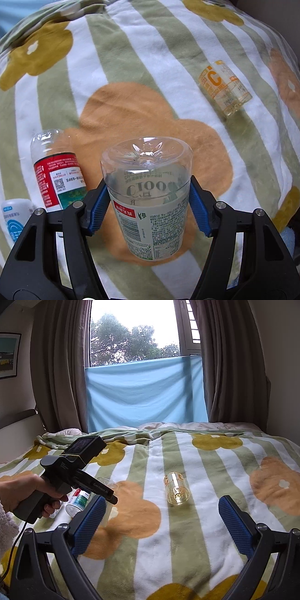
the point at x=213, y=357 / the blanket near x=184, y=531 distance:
1128 millimeters.
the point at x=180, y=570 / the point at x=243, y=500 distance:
247 millimeters.
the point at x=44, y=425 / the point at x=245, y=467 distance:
1518 millimeters.
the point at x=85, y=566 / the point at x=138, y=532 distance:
154 millimeters.
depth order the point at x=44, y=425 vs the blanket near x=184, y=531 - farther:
The point at x=44, y=425.
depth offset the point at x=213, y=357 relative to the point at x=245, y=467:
413 millimeters.
